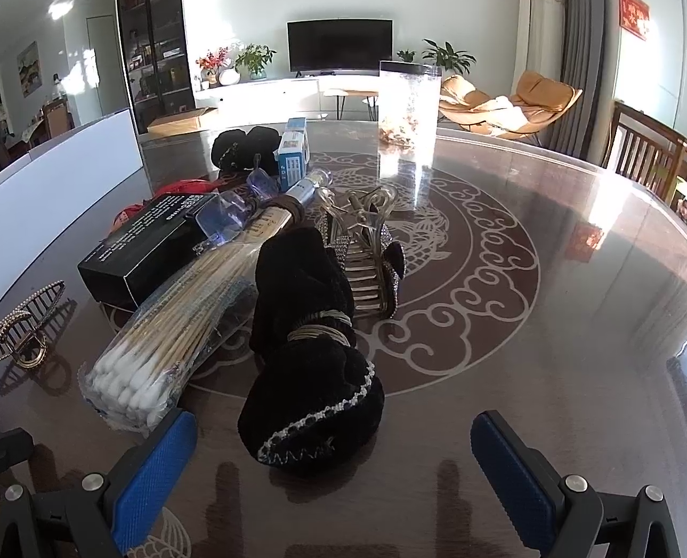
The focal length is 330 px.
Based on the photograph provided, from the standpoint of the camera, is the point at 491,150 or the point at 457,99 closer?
the point at 491,150

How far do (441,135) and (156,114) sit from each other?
3132 mm

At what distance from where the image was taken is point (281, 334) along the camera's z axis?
0.397 feet

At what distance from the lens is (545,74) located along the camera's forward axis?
1777mm

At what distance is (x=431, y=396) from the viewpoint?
5.42 inches

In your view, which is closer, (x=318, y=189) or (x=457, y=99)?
(x=318, y=189)

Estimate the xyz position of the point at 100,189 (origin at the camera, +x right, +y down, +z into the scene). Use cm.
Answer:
(-28.0, -11.3, 29.4)

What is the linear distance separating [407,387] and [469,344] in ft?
0.148

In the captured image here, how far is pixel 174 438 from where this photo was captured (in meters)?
0.081

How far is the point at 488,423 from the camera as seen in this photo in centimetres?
8.8

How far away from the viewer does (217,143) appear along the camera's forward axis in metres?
0.319

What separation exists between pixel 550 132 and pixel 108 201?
2.658 metres

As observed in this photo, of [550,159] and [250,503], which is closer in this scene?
[250,503]

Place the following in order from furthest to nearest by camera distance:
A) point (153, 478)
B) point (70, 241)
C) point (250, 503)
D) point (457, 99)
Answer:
point (457, 99), point (70, 241), point (250, 503), point (153, 478)

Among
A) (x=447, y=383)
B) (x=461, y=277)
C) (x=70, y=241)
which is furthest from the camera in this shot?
(x=70, y=241)

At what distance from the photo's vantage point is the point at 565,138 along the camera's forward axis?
72.36 inches

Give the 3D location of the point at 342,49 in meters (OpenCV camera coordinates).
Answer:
(0.017, -1.898, 2.202)

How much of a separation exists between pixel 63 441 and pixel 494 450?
0.616ft

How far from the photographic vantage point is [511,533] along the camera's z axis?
0.287 feet

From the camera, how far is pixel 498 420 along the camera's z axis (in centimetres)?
8.7

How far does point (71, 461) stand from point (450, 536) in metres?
0.171

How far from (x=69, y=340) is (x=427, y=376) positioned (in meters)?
0.209

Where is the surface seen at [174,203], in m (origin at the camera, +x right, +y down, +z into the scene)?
(-0.113, -0.054, 0.196)
